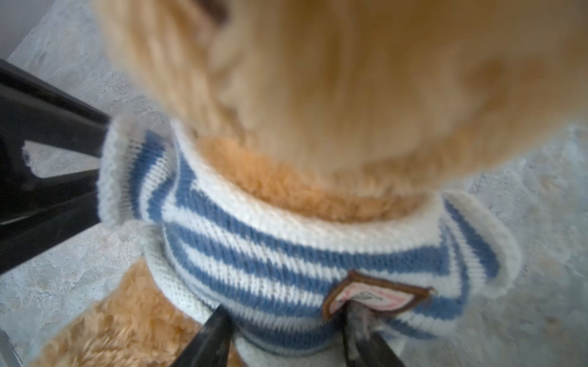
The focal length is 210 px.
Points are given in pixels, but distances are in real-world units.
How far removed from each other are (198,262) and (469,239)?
104 mm

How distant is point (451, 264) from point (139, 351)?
13.9 cm

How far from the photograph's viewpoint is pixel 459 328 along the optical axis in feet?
0.41

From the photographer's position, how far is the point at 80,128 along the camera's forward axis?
6.7 centimetres

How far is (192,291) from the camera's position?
8.9 cm

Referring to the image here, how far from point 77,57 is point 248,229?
1.288 feet

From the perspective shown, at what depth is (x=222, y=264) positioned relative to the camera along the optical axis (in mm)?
72

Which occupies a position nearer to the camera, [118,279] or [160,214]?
[160,214]

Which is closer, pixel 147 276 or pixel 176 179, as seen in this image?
pixel 176 179

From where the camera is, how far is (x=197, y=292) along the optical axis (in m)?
0.09

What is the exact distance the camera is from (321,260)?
6.6 cm

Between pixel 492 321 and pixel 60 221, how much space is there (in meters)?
0.22

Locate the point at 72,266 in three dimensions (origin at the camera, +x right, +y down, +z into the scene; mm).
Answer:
(-203, 62, 200)

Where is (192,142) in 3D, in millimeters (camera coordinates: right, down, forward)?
(-30, -17, 69)

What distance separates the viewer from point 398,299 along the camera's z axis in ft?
0.24

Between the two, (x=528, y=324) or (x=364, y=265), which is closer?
(x=364, y=265)

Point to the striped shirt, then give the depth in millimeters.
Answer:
(286, 242), 65 millimeters

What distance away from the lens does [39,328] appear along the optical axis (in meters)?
0.19
